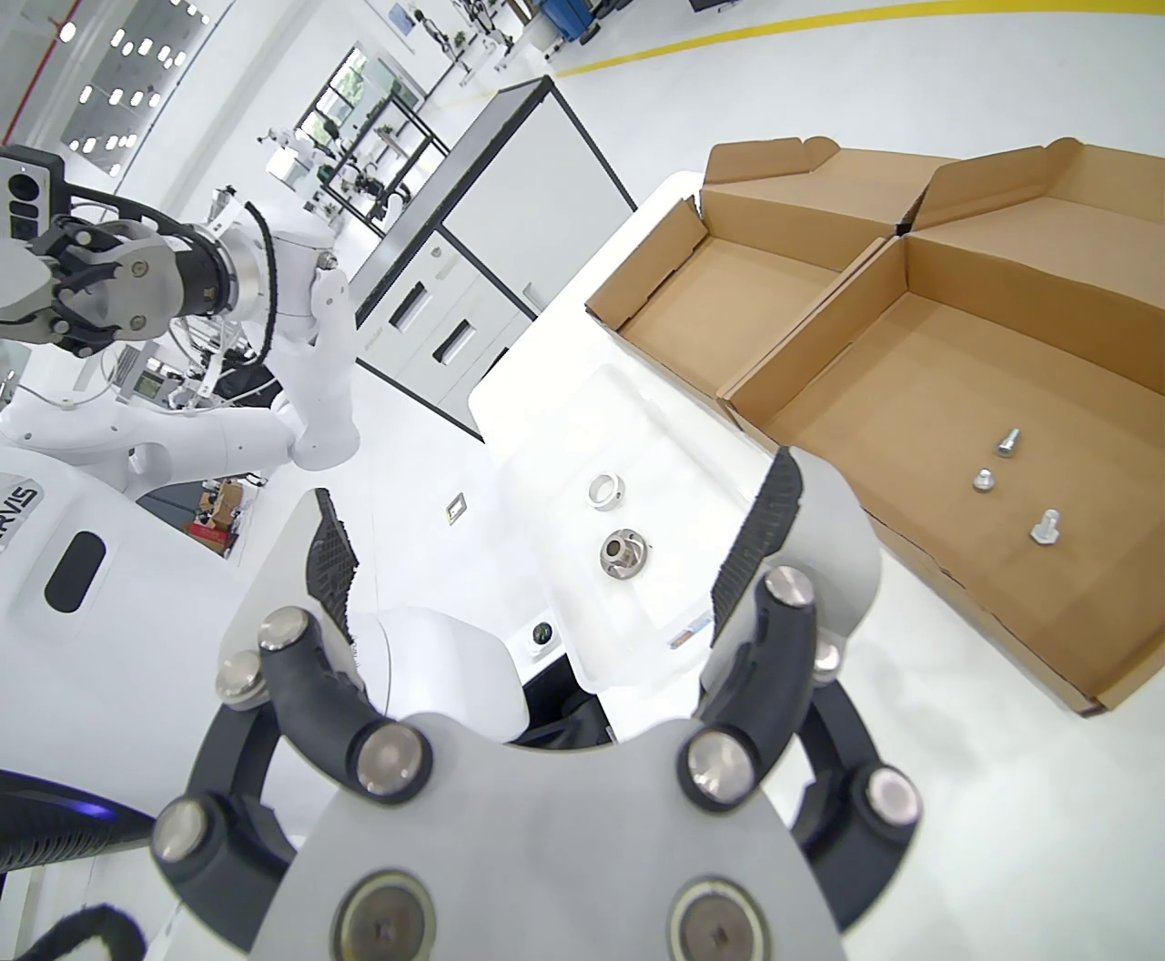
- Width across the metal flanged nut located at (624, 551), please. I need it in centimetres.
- Close to 4.9 centimeters.
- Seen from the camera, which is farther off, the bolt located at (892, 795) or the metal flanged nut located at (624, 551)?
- The metal flanged nut is farther.
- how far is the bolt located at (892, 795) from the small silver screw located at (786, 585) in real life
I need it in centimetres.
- 3.2 centimeters or so.
